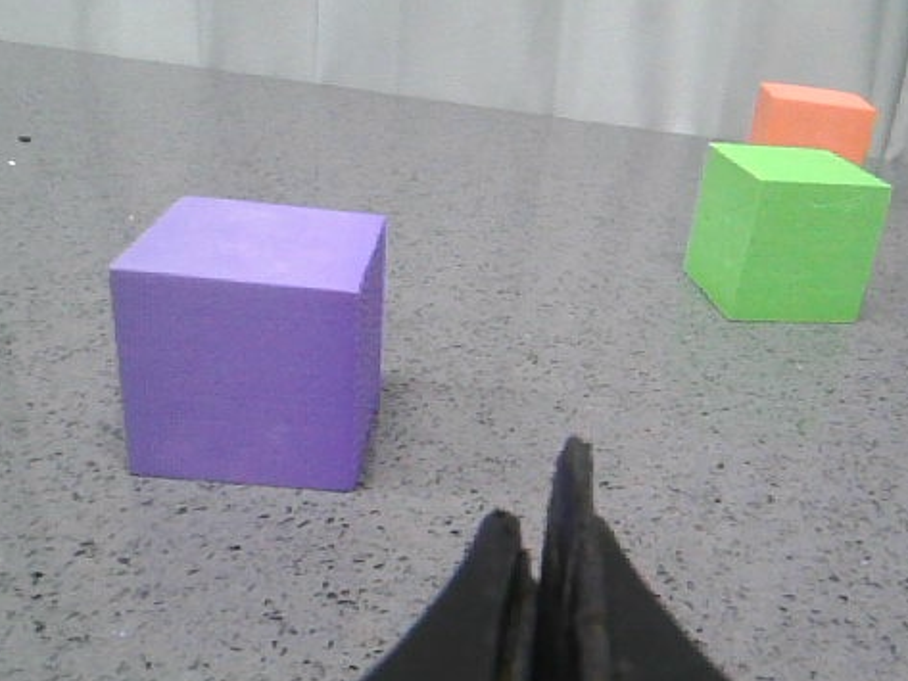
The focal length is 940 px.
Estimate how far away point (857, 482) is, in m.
0.294
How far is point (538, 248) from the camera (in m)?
0.457
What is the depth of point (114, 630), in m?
0.203
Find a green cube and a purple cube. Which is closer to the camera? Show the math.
Green cube: pixel (789, 219), depth: about 38.4 cm
Purple cube: pixel (248, 304), depth: about 23.2 cm
Depths: 23.2 < 38.4
Closer: purple cube
